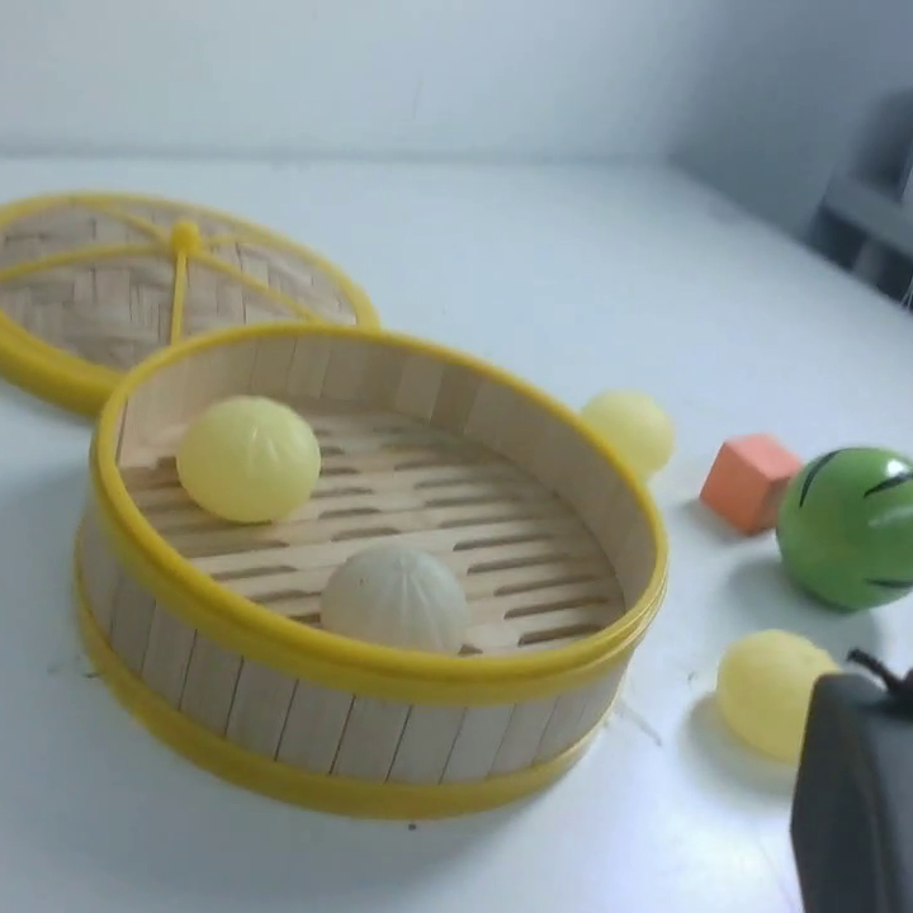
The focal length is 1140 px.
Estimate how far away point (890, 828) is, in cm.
8.9
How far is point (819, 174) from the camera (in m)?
1.315
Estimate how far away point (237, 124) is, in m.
0.808
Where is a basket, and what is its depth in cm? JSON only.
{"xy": [356, 727], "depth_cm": 36.1}
